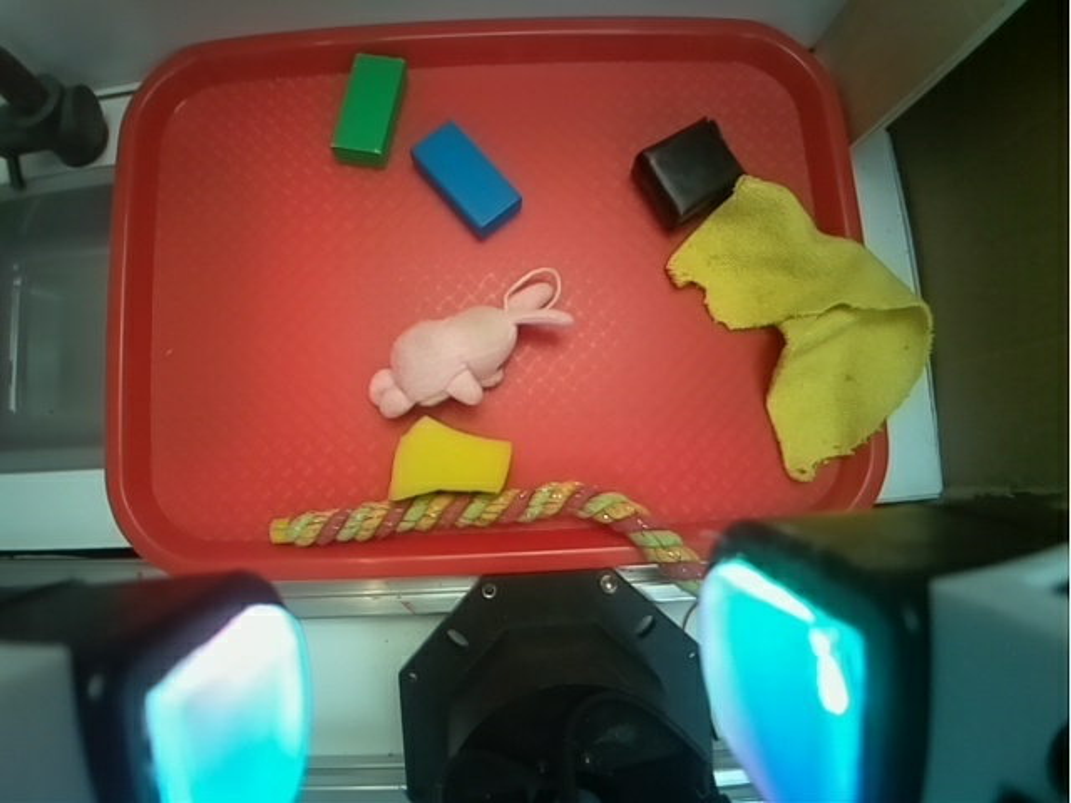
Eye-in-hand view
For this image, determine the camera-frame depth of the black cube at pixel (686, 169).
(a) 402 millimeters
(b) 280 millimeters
(b)

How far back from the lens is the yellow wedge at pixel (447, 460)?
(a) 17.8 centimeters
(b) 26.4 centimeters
(b)

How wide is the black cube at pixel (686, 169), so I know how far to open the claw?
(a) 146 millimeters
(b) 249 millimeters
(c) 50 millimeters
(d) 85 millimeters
(c)

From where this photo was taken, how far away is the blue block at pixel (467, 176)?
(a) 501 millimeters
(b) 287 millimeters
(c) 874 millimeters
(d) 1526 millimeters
(b)

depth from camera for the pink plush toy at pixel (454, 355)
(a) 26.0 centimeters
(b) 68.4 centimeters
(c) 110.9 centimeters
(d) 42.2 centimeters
(a)

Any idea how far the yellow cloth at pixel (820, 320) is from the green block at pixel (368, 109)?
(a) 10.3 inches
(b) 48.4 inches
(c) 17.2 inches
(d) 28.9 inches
(a)

